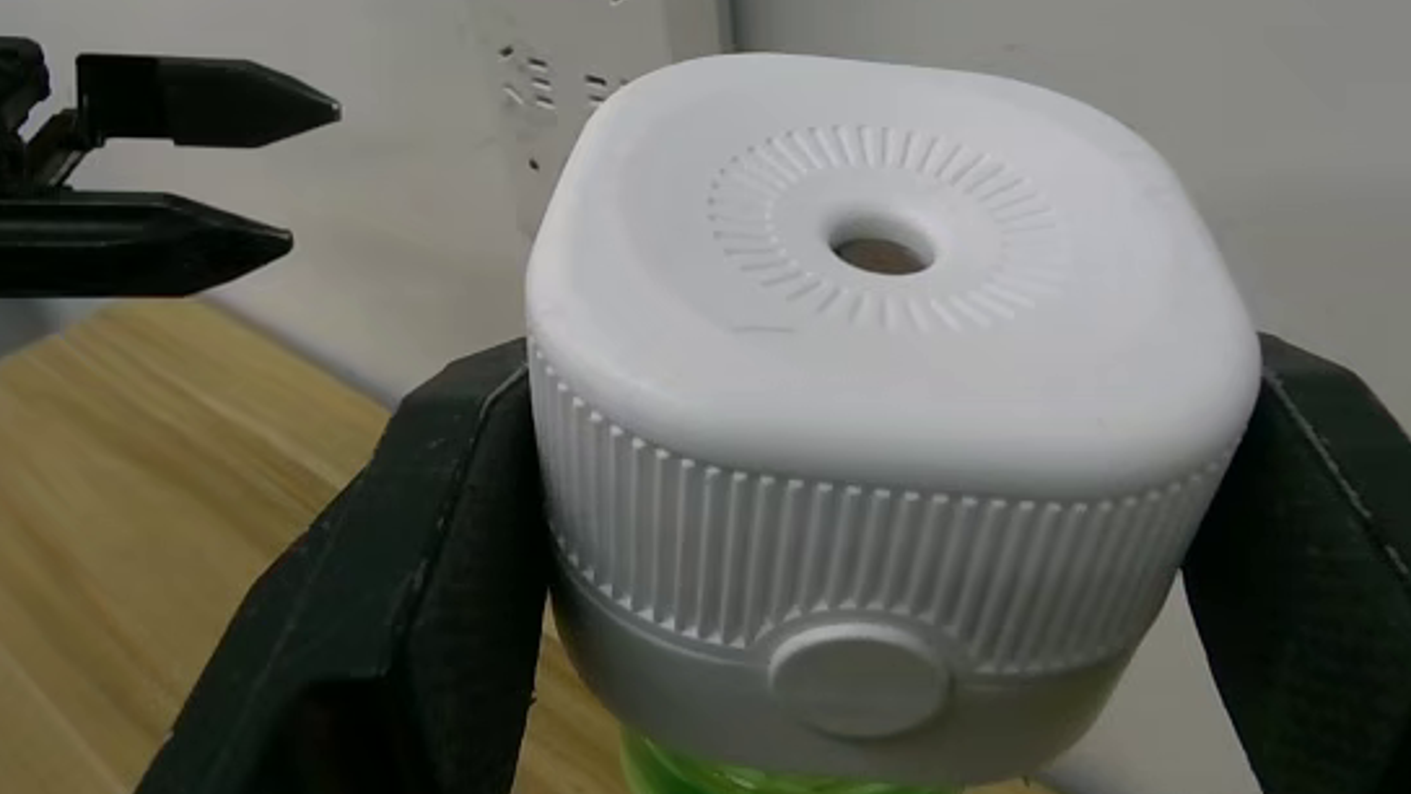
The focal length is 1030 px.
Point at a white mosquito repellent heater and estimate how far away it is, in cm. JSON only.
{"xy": [896, 361], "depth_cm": 6.8}
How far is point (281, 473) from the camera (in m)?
0.492
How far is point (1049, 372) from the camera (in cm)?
6.9
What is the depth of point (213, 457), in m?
0.505
